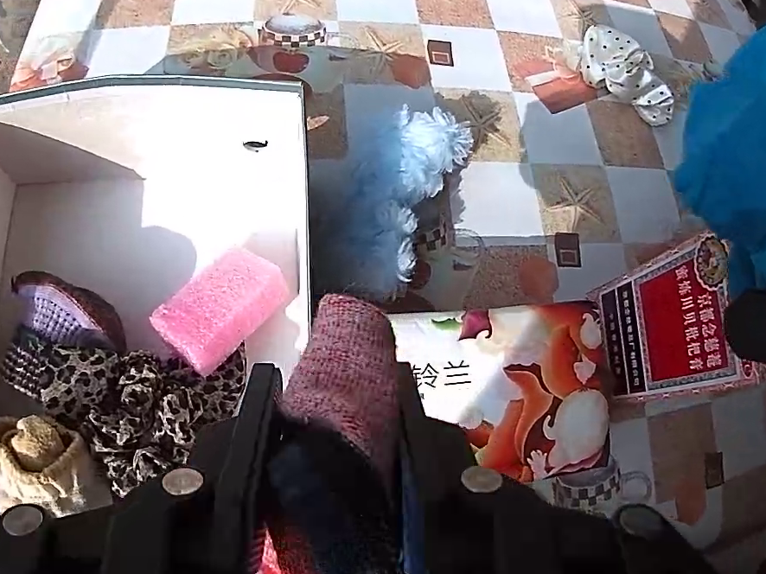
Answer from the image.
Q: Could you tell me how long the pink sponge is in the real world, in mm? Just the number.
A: 70
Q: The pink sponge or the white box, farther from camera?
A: white box
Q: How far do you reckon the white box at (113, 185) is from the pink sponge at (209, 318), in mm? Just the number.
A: 127
